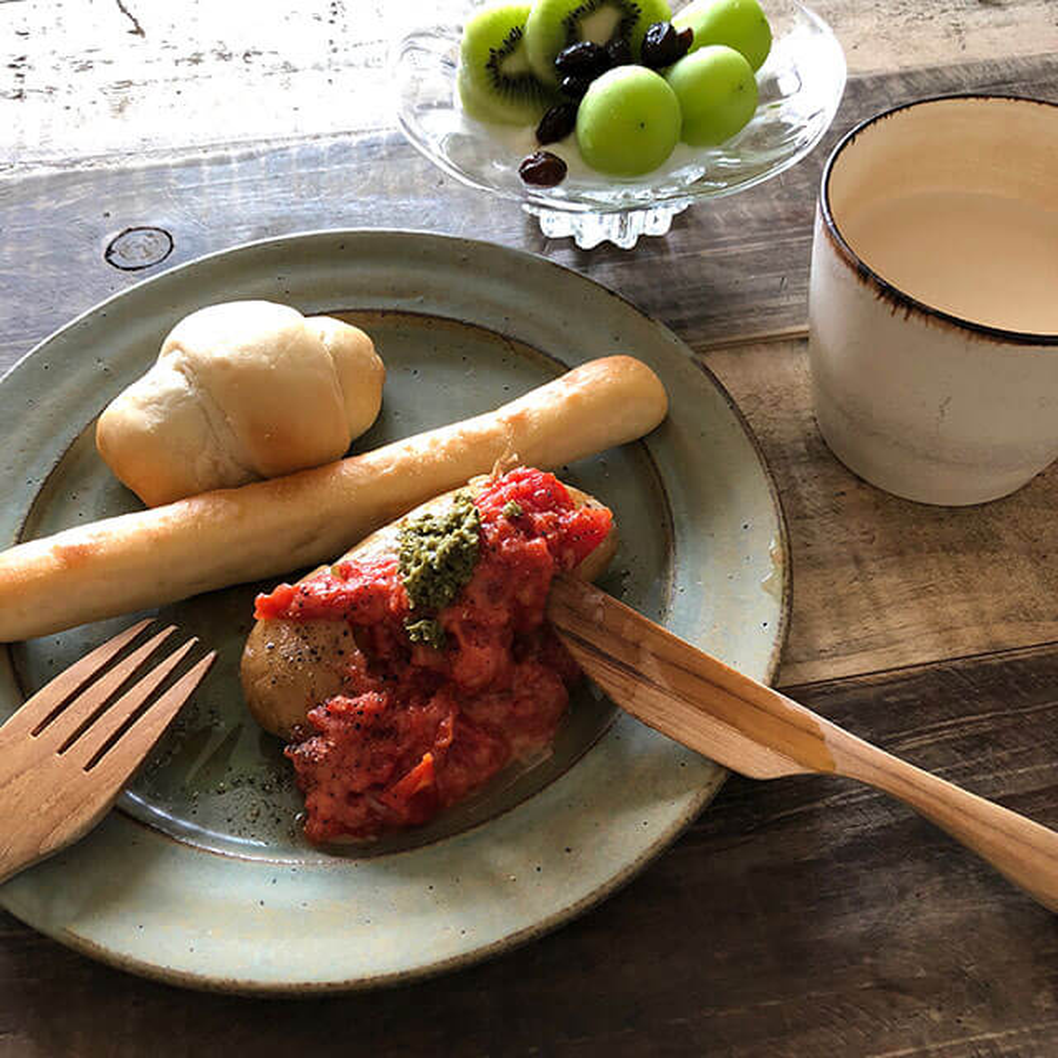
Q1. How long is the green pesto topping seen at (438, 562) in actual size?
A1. 42 mm

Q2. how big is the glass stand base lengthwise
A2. 53 mm

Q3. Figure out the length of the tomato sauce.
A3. 113 mm

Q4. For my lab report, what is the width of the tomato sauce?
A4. 75 mm

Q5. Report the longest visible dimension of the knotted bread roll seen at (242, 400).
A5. 84 mm

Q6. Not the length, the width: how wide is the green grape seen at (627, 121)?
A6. 32 mm

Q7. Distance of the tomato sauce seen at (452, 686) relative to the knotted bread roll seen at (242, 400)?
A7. 105 mm

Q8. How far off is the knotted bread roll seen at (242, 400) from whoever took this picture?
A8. 462 mm

